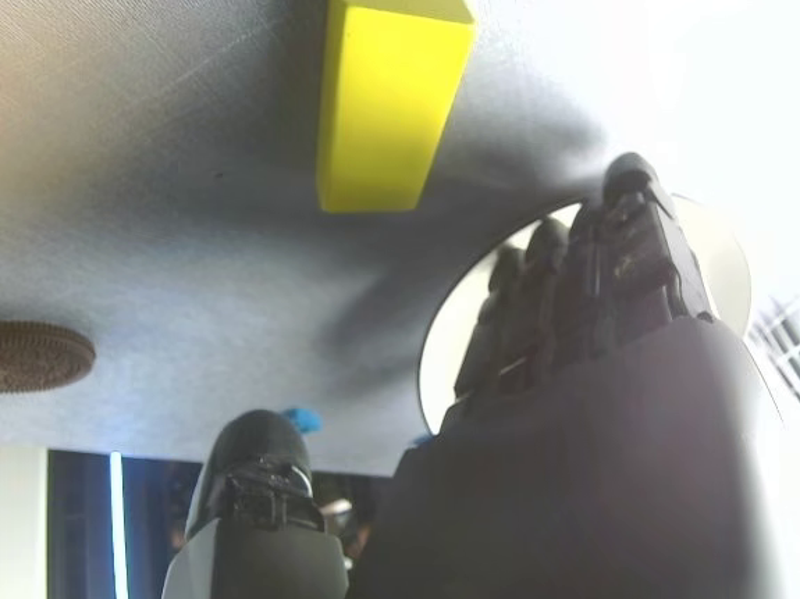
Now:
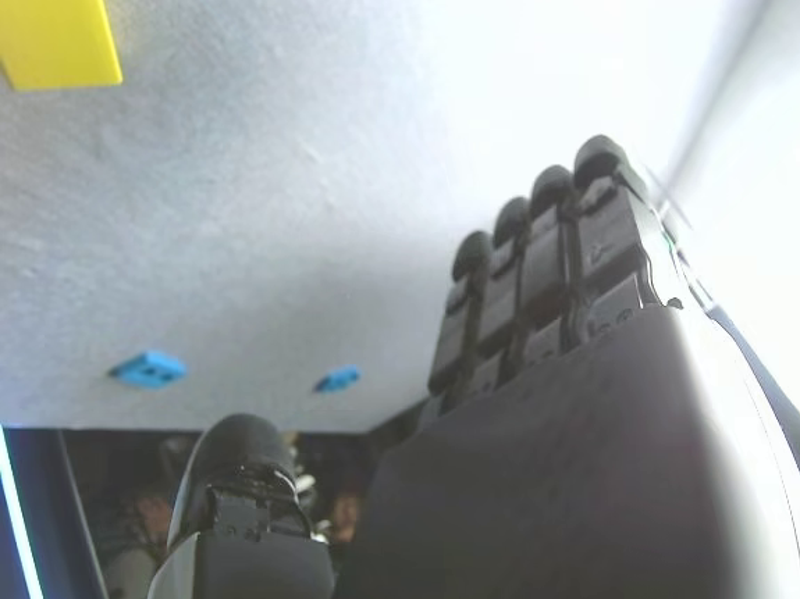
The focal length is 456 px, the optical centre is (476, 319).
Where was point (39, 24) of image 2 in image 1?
[377, 160]
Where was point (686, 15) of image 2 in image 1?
out of view
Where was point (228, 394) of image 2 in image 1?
[344, 444]
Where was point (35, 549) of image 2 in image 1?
[128, 554]
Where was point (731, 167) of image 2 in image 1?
out of view
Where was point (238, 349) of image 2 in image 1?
[372, 410]
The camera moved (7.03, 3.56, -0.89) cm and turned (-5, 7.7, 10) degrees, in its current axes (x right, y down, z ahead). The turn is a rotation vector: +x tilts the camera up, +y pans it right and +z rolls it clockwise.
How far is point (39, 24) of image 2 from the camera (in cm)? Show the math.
Same point in image 1: (377, 160)
Lens distortion: too large to triangulate
Estimated depth ≈ 12.0 cm
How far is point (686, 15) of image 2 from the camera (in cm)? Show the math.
Same point in image 1: out of view, so can't triangulate
Estimated depth ≈ 31.2 cm
